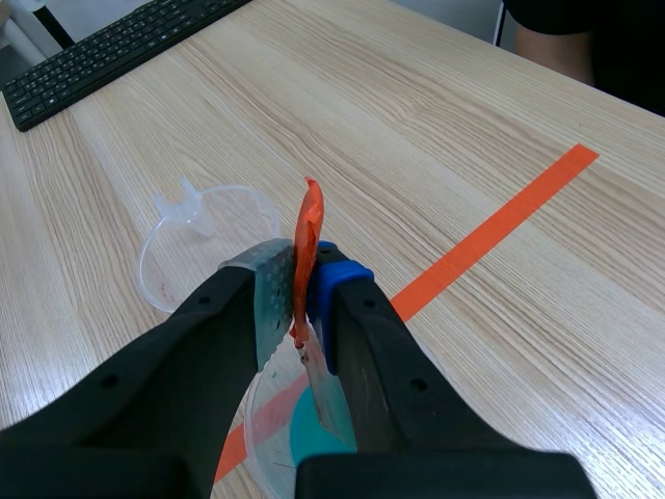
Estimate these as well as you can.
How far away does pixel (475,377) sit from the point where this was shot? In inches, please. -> 10.3 in
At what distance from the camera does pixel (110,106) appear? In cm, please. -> 52.2 cm
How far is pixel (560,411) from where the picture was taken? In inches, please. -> 9.4 in
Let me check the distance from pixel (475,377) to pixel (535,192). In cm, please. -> 15.5 cm
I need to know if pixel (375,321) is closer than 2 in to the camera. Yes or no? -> no
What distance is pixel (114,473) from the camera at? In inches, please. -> 1.7 in
